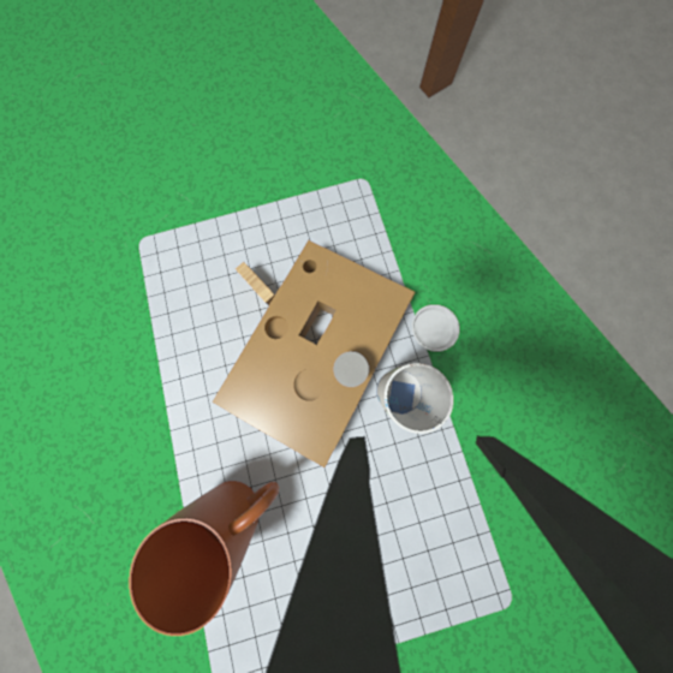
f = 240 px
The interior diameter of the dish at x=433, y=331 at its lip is 0.049 metres.
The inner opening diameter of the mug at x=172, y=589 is 0.073 metres.
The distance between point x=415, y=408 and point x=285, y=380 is 0.142 metres.
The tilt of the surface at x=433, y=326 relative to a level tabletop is 0°.
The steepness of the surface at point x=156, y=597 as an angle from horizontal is 88°.
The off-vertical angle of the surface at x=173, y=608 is 3°.
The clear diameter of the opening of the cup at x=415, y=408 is 0.053 metres.
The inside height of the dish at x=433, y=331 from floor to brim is 0.007 metres.
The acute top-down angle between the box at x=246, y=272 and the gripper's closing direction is 48°.
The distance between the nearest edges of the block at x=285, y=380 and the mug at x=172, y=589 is 0.032 metres.
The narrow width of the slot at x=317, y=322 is 0.022 metres.
